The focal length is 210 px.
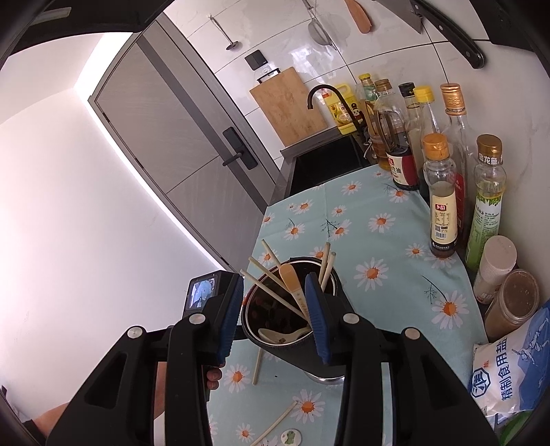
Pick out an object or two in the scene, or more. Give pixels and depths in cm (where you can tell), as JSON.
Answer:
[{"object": "cutting board", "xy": [289, 106], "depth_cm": 91.9}, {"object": "salt bag", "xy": [509, 371]}, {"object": "holder", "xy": [291, 327], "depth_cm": 23.9}, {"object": "black tap", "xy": [347, 104], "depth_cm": 74.7}, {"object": "wooden spoon", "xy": [292, 281], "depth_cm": 22.4}]

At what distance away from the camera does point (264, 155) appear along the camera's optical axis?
1156mm

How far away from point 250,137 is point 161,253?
1046 mm

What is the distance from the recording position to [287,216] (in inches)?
25.12

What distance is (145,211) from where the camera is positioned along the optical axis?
1.381m

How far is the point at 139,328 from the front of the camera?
67 mm

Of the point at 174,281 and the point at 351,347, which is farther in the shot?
the point at 174,281

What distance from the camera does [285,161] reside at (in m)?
1.066

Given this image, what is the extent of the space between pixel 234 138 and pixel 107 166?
99.6 cm

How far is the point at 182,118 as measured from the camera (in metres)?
1.060

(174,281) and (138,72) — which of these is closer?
(138,72)

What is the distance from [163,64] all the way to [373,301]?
1435 millimetres

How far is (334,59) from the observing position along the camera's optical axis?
0.729 m

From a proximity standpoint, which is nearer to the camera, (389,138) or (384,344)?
(384,344)

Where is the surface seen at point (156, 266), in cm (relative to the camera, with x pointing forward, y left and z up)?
(135.2, 84.6, -27.7)

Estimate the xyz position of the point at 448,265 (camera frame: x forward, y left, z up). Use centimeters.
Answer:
(24.9, -28.4, -6.1)

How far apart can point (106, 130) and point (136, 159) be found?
0.387 metres

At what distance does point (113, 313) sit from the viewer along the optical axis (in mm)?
953
